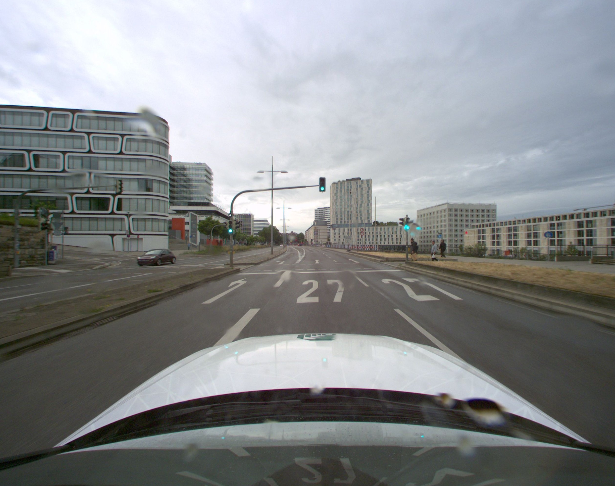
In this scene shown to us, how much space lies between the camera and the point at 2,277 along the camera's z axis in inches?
523

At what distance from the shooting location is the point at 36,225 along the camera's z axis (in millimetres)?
18401

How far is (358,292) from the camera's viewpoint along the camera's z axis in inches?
292

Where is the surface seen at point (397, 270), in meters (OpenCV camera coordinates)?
(4.84, 1.48, 12.56)

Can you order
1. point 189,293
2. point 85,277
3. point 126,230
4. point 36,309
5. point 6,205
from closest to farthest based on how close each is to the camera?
point 36,309 → point 189,293 → point 85,277 → point 126,230 → point 6,205

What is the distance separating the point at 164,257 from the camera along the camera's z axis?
22.0 meters

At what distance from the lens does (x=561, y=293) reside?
5.28 m

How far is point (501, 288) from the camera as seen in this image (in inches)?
253

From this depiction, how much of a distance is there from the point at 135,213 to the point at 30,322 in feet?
153

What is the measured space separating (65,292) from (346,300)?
33.3 ft

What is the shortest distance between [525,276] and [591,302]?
7.82 ft

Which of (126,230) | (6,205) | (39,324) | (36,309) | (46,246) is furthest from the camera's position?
(6,205)

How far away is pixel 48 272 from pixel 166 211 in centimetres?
3283

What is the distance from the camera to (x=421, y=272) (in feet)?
37.4

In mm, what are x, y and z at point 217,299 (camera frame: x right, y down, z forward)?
(-2559, 1606, 6856)

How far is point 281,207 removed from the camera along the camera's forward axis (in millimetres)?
71580

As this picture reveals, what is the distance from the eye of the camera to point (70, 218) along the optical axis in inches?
1666

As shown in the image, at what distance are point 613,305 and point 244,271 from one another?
45.9 feet

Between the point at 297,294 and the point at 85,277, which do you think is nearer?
the point at 297,294

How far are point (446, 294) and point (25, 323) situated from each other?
9465 millimetres

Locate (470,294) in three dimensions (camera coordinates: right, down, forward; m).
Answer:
(4.66, 1.44, 6.63)

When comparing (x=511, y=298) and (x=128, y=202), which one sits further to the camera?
(x=128, y=202)

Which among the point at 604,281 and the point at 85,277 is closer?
the point at 604,281
